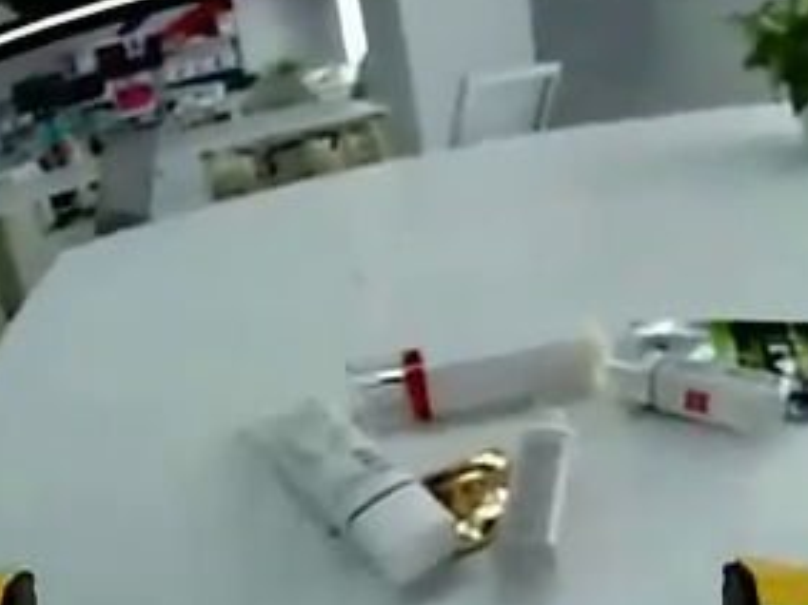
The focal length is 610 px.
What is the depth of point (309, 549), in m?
0.293
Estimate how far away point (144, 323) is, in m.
0.618
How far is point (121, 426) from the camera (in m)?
0.432
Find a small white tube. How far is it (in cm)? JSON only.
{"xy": [366, 500], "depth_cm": 27.4}
